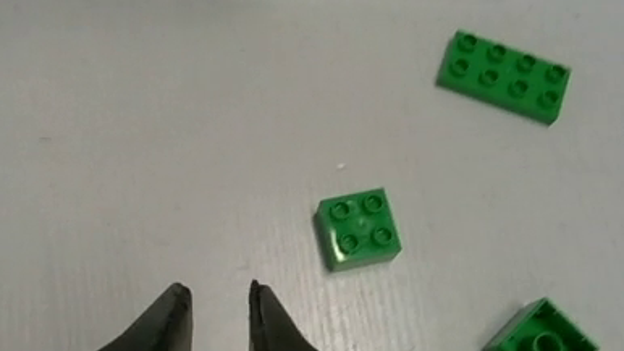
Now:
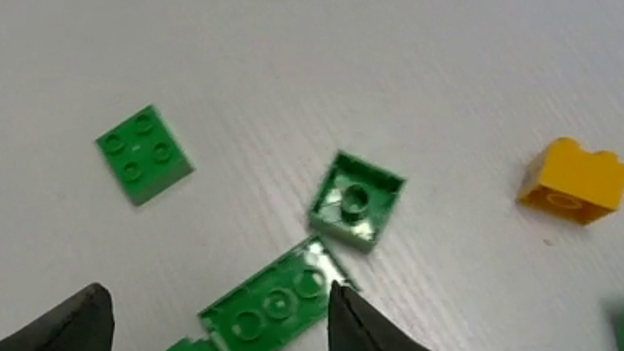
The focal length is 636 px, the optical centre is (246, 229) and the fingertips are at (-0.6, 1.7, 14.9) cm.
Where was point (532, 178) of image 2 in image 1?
out of view
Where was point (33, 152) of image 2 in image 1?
[248, 184]
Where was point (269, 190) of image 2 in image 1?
[456, 304]
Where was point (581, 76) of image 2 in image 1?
out of view
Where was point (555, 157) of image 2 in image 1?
out of view
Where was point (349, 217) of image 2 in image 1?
out of view
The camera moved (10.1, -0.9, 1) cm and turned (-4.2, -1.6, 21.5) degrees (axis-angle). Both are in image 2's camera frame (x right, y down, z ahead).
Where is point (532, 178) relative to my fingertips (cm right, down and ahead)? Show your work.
Same point in image 1: out of view, so can't triangulate
Depth by eye ~ 26.3 cm
Right of the camera = (x - centre x) * depth / focal length = (532 - 246) * 26.3 / 636 = 11.8 cm
Down from the camera = (y - centre y) * depth / focal length = (178 - 229) * 26.3 / 636 = -2.1 cm
Offset = (right, down, depth) - fingertips = (11.8, -2.1, 26.3) - (-0.6, 1.7, 14.9) = (12.4, -3.8, 11.4) cm
Between the fingers? no
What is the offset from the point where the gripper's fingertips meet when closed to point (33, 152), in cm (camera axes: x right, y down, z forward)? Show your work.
Same point in image 1: (248, 184)
Lens distortion: small
Corrected for the turn = (248, 184) rotated by (4.2, 1.6, -21.5) degrees = (240, 137)
Disparity in x = 240 - 33 = 207 px
Pixels from centre = 240 - 246 = -6 px
Depth = (focal length * move right - pixels from centre * move ahead) / disparity = (636 * 10.1 - (-6) * 1) / 207 = (6423.6 - (-6)) / 207 = 6429.6 / 207 = 31.1 cm
Right of the camera = (x - centre x) * depth / focal length = (33 - 246) * 31.1 / 636 = -10.4 cm
Down from the camera = (y - centre y) * depth / focal length = (152 - 229) * 31.1 / 636 = -3.8 cm
Offset = (right, down, depth) - fingertips = (-10.4, -3.8, 31.1) - (-0.6, 1.7, 14.9) = (-9.8, -5.5, 16.2) cm
Between the fingers? no
